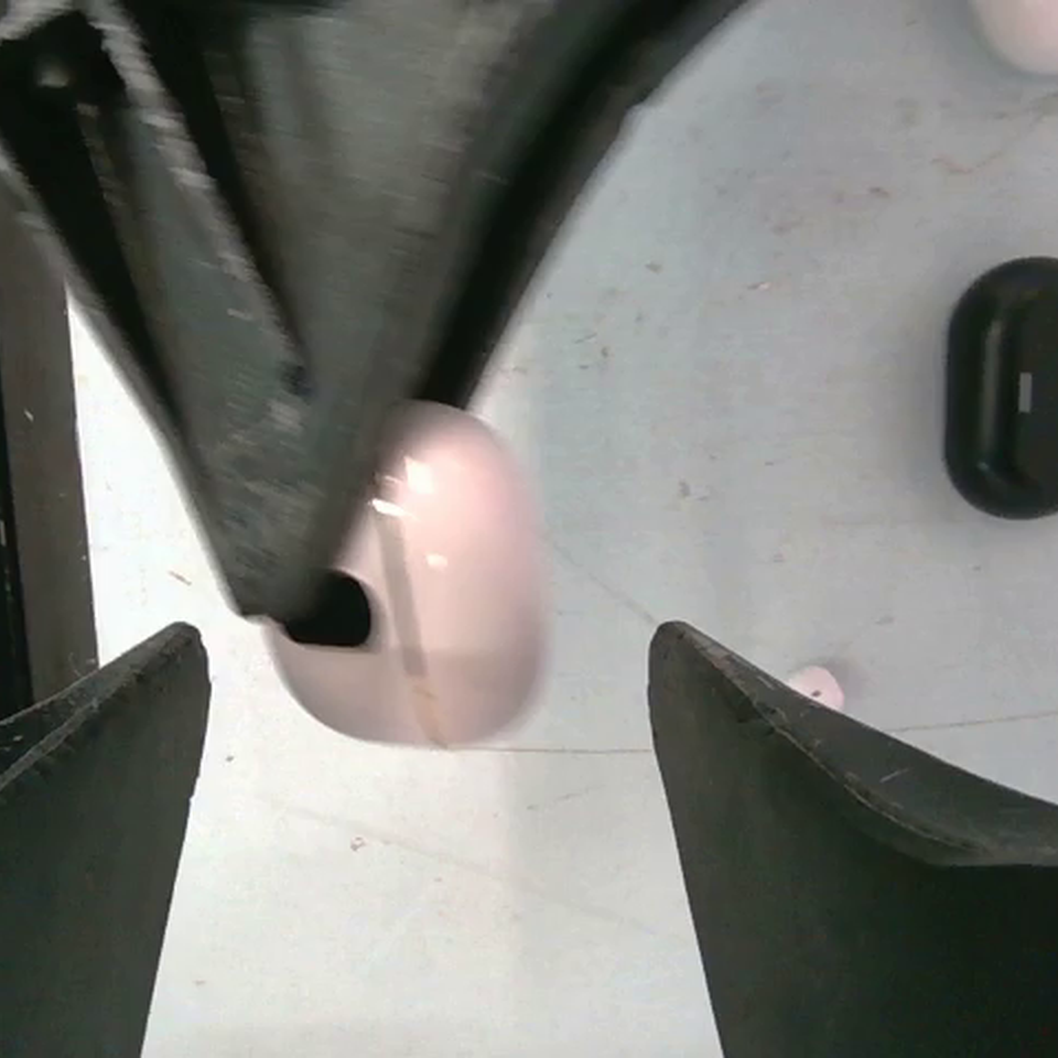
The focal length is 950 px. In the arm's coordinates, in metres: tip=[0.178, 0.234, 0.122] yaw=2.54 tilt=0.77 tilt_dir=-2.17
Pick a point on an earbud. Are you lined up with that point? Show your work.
Earbud: pixel (411, 655)
Going straight down, the gripper lands at: (424, 644)
Gap right in the image ~ -0.002 m
Gap up in the image ~ 0.002 m
Image right, in the arm's axes = (cos(yaw), sin(yaw)) = (cos(2.54), sin(2.54)) = (-0.824, 0.566)
Image up, in the arm's axes = (-sin(yaw), cos(yaw)) = (-0.566, -0.824)
Move = gap right * image right + gap up * image up = -0.002 * (-0.824, 0.566) + 0.002 * (-0.566, -0.824) = (0.001, -0.003) m
Goal = tip + move = (0.178, 0.234) + (0.001, -0.003) = (0.179, 0.231) m
Length of the move = sqrt(0.001**2 + (-0.003)**2) = 0.003 m
Lined up (within 0.02 m)? 0.003 < 0.02, so yes
